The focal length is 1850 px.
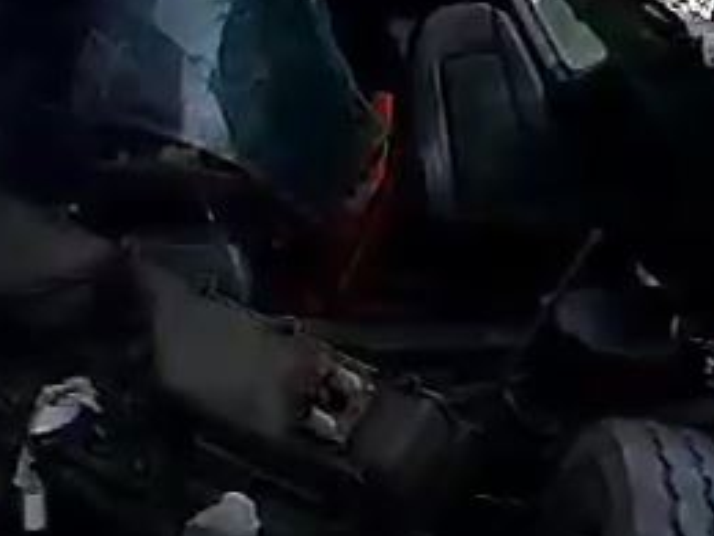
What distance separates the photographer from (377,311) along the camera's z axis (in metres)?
4.09

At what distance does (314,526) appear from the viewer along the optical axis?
3.51 m

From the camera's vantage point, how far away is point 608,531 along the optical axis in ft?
9.79

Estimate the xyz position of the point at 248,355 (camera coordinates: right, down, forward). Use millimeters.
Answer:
(-204, 165, 3458)

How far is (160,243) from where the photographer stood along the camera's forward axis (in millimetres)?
3748

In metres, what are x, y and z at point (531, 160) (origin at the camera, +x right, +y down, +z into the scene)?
(0.38, -0.23, 4.02)

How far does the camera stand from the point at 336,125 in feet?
13.0

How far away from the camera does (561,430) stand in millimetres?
3482

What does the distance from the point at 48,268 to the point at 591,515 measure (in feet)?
4.54

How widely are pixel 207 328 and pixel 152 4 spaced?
2.48 feet

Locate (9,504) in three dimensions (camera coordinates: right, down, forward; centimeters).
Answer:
(-79, 54, 415)

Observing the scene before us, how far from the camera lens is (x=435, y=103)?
409cm

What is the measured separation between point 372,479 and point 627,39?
1.12 meters

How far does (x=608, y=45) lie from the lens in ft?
12.8

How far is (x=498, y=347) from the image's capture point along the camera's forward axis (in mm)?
3919

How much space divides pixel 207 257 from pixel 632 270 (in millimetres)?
887
